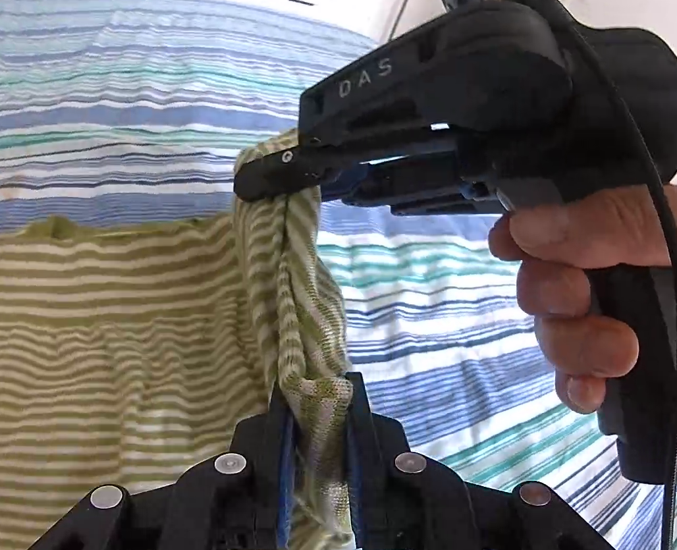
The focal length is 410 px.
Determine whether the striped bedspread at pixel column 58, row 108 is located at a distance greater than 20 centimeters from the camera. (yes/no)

Yes

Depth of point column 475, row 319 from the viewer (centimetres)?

35.5

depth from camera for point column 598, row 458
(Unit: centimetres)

27.7

